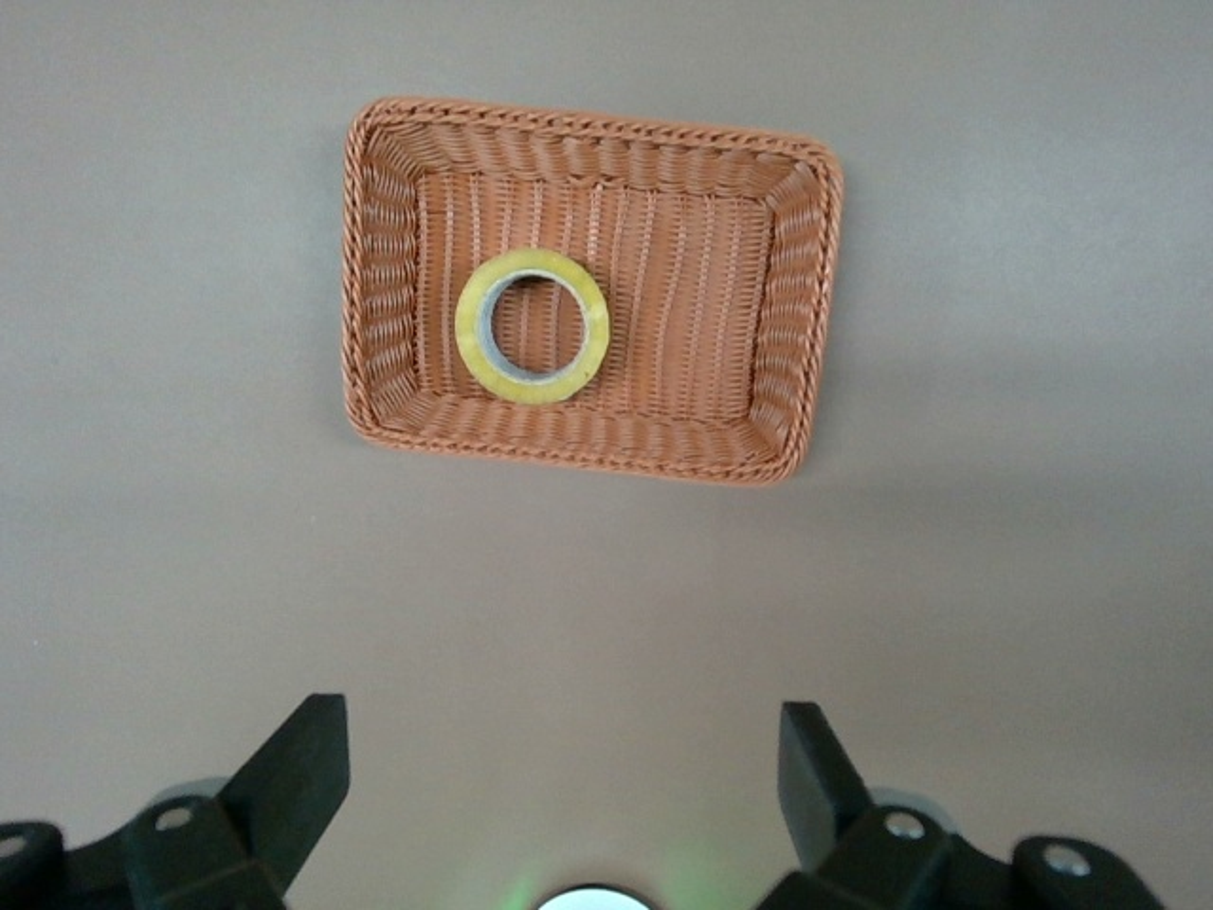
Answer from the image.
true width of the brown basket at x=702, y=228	10 inches.
